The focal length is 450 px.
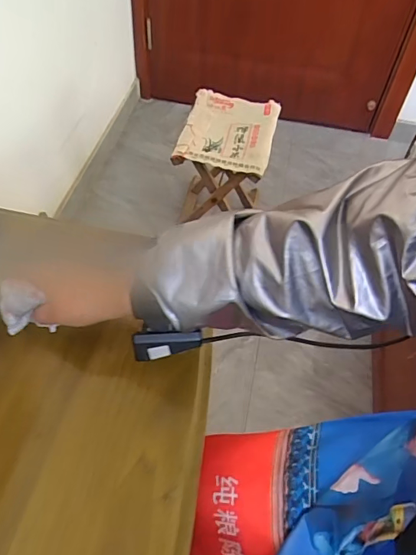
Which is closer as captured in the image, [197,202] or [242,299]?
[242,299]

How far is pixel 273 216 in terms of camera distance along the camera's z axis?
36.8 centimetres

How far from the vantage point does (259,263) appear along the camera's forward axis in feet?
1.22

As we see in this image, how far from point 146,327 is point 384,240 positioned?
247mm

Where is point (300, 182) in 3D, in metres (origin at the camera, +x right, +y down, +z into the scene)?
(0.347, -0.356, 1.685)

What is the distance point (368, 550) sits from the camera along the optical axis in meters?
0.38

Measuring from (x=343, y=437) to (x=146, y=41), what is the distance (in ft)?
4.98

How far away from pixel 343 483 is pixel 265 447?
101 mm

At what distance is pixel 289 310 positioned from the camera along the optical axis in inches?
14.67

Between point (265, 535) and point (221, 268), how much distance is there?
0.921 feet

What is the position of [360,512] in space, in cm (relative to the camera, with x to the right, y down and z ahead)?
(14.4, 22.2, 42.6)

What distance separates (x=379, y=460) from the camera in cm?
44.0

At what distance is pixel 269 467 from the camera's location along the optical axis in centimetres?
48.0

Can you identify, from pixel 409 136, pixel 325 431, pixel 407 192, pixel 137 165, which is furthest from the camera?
pixel 409 136

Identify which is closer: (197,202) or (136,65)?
(197,202)

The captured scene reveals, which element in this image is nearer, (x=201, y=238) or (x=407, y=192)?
(x=407, y=192)

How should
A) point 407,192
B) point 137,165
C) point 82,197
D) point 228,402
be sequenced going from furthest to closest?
point 137,165, point 82,197, point 228,402, point 407,192

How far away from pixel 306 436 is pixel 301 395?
59.3cm

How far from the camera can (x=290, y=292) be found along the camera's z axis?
0.36 metres

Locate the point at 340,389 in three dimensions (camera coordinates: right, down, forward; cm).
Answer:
(31.6, 26.8, 107.5)

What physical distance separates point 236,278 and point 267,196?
4.004 feet

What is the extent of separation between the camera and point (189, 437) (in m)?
0.45

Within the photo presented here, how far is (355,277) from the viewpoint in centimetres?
32.8
